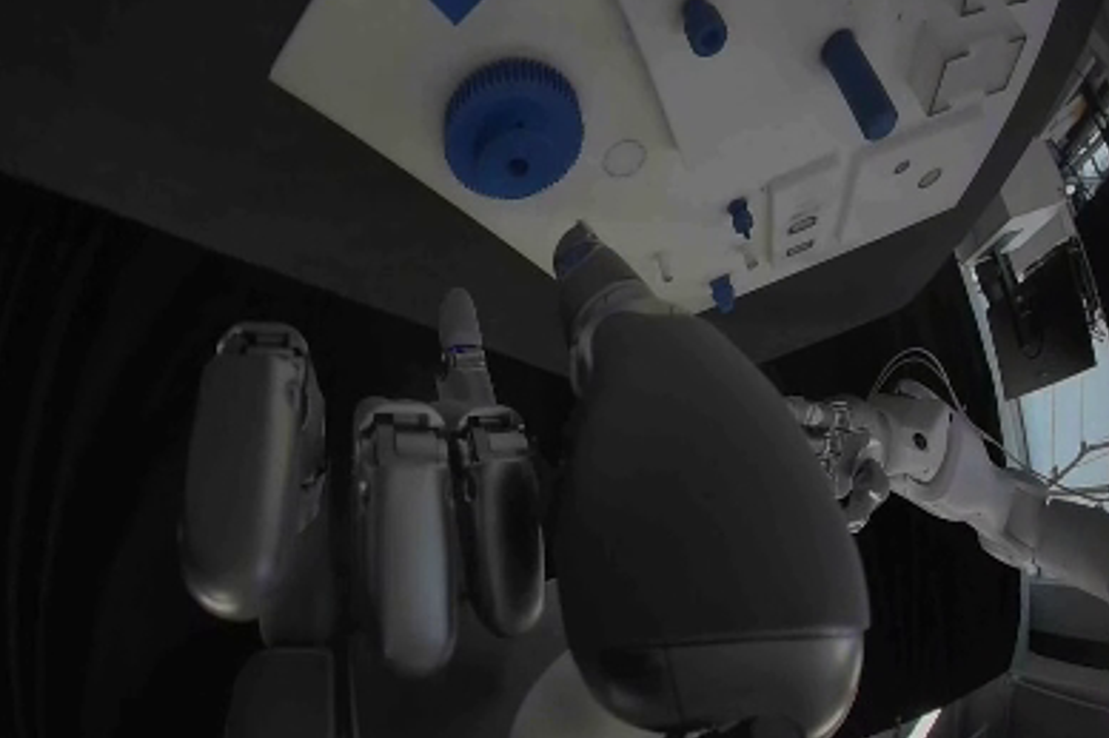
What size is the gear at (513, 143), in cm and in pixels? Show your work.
Actual size ~ 5.0 cm
Edges: (513, 58), (513, 200)
Apparent size = 200 - 58 = 142 px
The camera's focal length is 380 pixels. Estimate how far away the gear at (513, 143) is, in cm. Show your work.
Depth = focal length * actual size / apparent size = 380 * 5.0 / 142 = 13.4 cm
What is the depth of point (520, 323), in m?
0.347
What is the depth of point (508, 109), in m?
0.132
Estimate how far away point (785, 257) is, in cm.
29.0
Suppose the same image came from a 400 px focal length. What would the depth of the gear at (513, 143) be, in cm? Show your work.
Depth = focal length * actual size / apparent size = 400 * 5.0 / 142 = 14.1 cm
